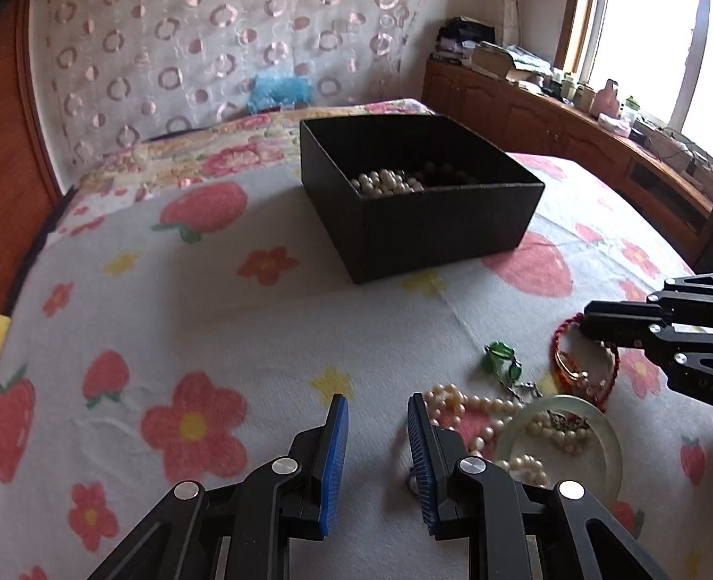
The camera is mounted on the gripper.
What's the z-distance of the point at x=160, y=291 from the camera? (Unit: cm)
About 17.7 cm.
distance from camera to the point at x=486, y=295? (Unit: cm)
About 18.4 cm.
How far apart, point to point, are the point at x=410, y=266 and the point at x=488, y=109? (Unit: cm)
About 179.2 cm.
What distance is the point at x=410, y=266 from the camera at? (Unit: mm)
About 187 mm.
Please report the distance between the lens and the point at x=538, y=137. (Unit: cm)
About 126.6 cm.
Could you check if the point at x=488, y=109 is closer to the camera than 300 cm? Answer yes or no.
Yes.
